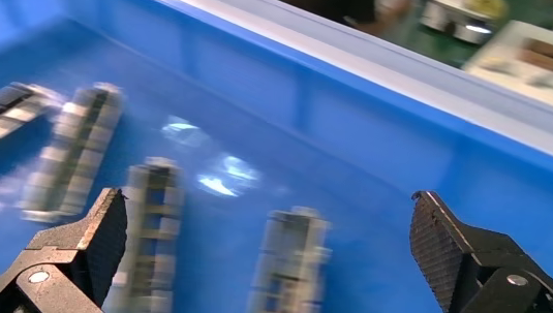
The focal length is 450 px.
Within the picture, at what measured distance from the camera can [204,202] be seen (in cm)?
31.7

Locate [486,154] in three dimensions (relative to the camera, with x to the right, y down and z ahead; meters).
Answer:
(0.125, -0.001, 0.279)

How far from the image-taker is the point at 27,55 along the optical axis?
0.42 m

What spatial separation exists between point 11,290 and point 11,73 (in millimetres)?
377

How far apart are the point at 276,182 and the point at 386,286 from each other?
4.12 inches

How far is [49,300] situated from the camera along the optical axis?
0.09 metres

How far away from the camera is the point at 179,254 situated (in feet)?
0.95

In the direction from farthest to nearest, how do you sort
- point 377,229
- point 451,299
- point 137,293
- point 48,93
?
1. point 48,93
2. point 377,229
3. point 137,293
4. point 451,299

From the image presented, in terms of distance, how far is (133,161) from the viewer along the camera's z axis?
335mm

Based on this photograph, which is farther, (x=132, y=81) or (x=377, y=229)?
(x=132, y=81)

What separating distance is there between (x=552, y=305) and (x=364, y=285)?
19.0 centimetres

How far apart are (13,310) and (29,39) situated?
0.42 m

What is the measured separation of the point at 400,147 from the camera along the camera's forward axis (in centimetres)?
31.2

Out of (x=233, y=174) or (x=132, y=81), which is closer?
(x=233, y=174)

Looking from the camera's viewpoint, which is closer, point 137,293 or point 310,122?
point 137,293

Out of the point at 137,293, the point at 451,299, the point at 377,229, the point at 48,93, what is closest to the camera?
the point at 451,299

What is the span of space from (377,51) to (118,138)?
283mm

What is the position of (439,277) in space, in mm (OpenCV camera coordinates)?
(47, 35, 132)

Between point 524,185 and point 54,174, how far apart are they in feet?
0.96

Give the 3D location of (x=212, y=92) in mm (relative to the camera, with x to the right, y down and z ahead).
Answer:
(-56, -55, 388)

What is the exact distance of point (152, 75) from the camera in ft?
1.32

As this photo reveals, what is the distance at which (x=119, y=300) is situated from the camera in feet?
0.80

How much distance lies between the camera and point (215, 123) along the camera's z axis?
366 mm
